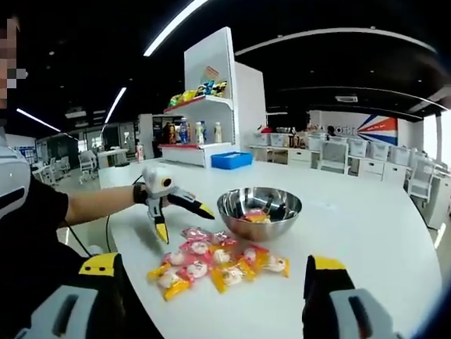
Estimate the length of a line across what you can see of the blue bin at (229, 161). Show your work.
Physical span ≈ 31.4 cm
Edge pixels: (211, 160), (252, 160)
Apparent span = 252 - 211 = 41 px
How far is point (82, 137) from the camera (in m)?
5.27
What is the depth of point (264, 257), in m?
0.28
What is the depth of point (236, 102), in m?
1.30
